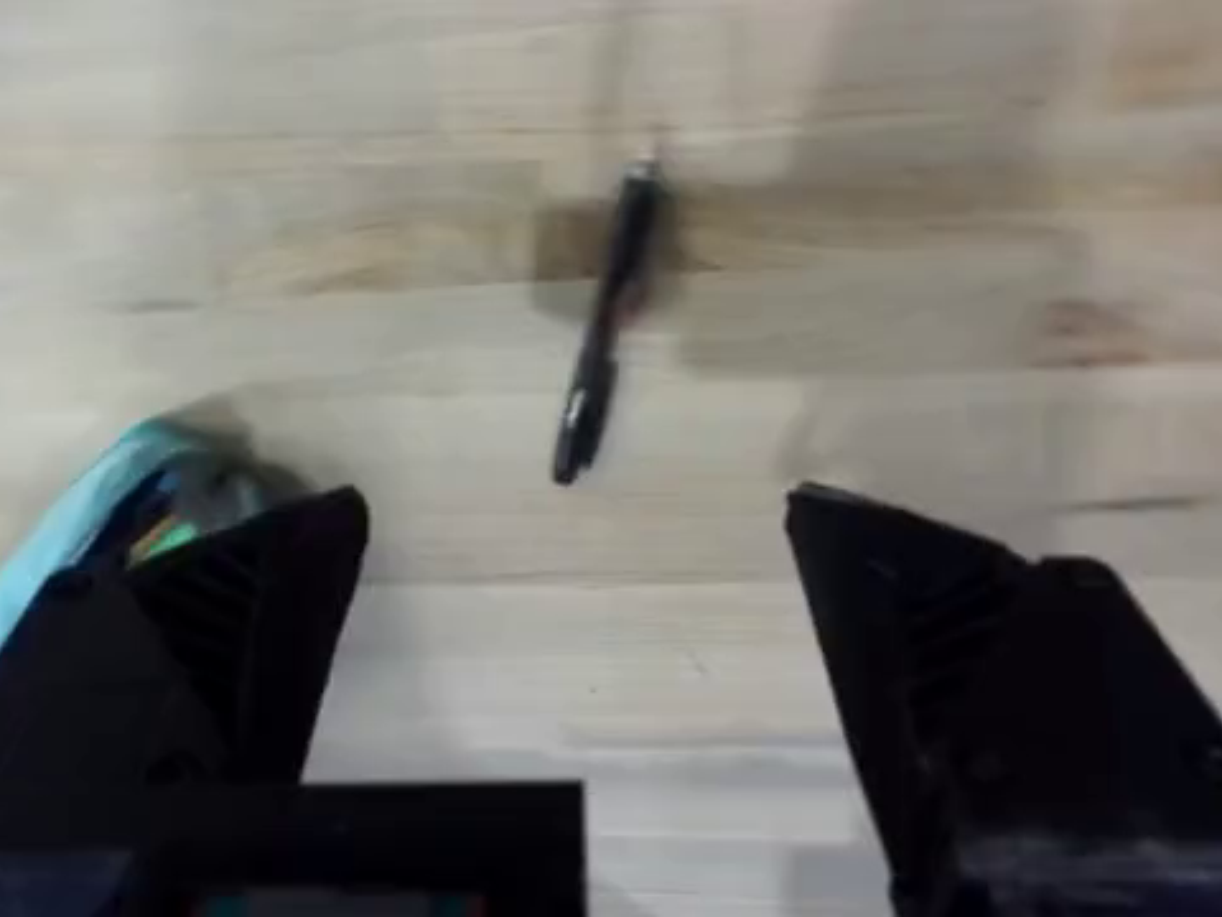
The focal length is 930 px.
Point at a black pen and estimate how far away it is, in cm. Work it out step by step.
Position in the image: (627, 255)
Edge pixels: (568, 483), (653, 160)
Size in the image = √((653 − 568)² + (483 − 160)²) = 334 px
Physical size ≈ 13.2 cm
Depth = focal length × physical size / size in the image = 930 × 13.2 / 334 = 36.8 cm
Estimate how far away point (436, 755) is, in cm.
46.5
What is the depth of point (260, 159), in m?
0.36
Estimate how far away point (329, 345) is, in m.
0.39
